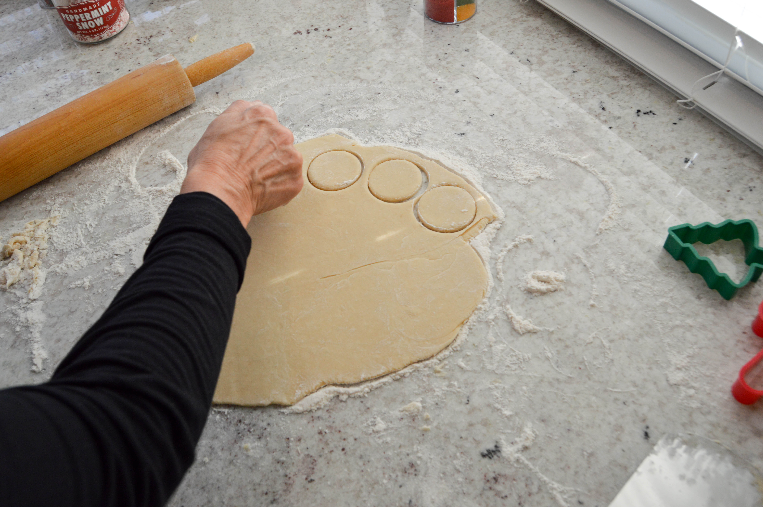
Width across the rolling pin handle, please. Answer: approx. 2.8 centimetres
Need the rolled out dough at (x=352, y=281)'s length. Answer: approx. 33.9 centimetres
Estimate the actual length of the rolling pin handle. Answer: approx. 10.1 centimetres
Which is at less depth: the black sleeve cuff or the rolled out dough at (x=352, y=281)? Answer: the black sleeve cuff
